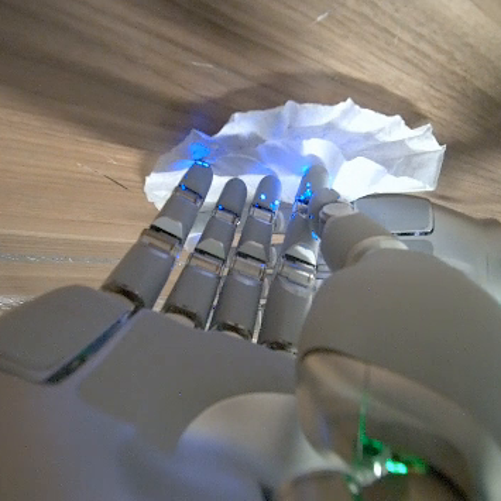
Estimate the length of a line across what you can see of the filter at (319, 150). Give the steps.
Physical size ~ 15.0 cm
Opposite edges: (160, 157), (440, 145)
Size in pixels = sqrt((440 - 160)**2 + (157 - 145)**2) = 280 px
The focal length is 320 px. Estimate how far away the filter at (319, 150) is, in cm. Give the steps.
Distance from the camera = focal length * physical size / size in pixels = 320 * 15.0 / 280 = 17.1 cm
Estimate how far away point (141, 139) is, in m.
0.165
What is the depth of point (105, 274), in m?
0.433
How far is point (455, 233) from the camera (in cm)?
18.2
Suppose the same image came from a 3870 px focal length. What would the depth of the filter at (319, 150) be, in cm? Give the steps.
Distance from the camera = focal length * physical size / size in pixels = 3870 * 15.0 / 280 = 207.3 cm
